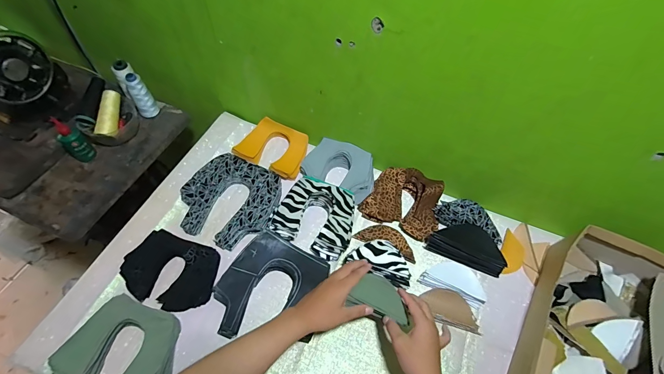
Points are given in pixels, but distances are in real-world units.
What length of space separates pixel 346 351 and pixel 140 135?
680mm

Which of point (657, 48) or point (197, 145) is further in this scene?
point (197, 145)

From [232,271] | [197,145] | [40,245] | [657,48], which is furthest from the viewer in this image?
[40,245]

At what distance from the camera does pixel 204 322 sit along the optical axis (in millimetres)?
576

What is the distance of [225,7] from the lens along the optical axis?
22.74 inches

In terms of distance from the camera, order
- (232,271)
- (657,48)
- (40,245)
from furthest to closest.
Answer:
(40,245) > (232,271) > (657,48)

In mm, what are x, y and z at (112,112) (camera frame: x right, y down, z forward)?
(-503, -171, 736)

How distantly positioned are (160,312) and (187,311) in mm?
56

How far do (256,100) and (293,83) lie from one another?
14.4 cm

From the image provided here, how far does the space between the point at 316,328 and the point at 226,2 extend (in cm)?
56.2

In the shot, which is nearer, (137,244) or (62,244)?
(137,244)

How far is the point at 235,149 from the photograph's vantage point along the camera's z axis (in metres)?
0.750

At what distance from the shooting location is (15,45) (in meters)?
0.626

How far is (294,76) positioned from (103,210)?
1.635 feet

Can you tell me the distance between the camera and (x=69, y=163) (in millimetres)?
713

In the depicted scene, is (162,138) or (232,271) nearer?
(232,271)

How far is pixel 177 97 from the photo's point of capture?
0.872m

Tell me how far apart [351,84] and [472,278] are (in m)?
0.437

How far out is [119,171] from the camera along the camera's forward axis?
0.731 metres

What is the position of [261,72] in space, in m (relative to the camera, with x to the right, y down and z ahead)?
(-0.147, -0.238, 0.672)

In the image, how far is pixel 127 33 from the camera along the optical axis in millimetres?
786

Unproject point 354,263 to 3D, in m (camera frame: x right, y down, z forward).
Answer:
(0.038, 0.132, 0.557)

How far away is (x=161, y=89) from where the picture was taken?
87.6 centimetres
